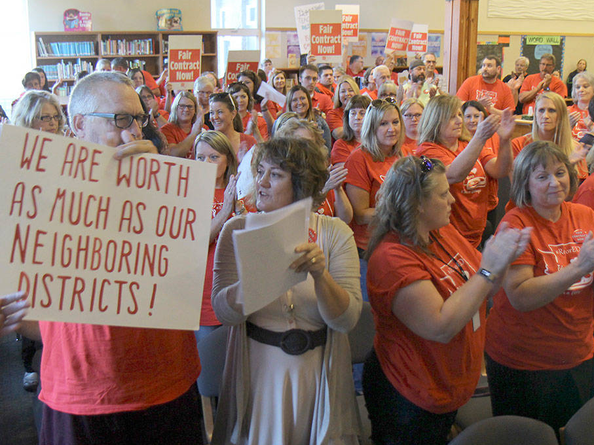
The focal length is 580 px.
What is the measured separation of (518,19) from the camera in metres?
14.3

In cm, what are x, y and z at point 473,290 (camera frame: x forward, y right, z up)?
(169, 51, -20)

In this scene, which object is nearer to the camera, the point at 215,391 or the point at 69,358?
the point at 69,358

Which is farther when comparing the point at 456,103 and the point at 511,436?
the point at 456,103

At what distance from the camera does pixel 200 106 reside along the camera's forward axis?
513cm

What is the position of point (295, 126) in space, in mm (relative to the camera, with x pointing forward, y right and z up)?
(3307, -9, 547)

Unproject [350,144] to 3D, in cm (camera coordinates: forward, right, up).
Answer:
(424, 39, 57)

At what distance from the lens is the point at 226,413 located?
1769 millimetres

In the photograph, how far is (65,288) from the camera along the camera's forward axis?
120cm

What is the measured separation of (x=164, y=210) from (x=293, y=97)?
4311 millimetres

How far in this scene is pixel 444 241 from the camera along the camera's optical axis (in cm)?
199

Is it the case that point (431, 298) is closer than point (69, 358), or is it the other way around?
point (69, 358)

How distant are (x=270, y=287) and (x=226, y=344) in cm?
75

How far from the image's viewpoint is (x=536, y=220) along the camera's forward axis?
2188 mm

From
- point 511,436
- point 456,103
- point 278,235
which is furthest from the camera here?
point 456,103

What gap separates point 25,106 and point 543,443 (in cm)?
238

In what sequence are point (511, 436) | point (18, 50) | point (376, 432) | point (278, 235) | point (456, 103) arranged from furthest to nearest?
point (18, 50) → point (456, 103) → point (376, 432) → point (511, 436) → point (278, 235)

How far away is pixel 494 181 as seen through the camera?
3.56 meters

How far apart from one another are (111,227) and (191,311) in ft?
0.86

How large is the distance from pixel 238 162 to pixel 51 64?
9.29 meters

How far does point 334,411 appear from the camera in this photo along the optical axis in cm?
168

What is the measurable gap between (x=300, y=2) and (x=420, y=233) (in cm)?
1203

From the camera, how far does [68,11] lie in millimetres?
10807
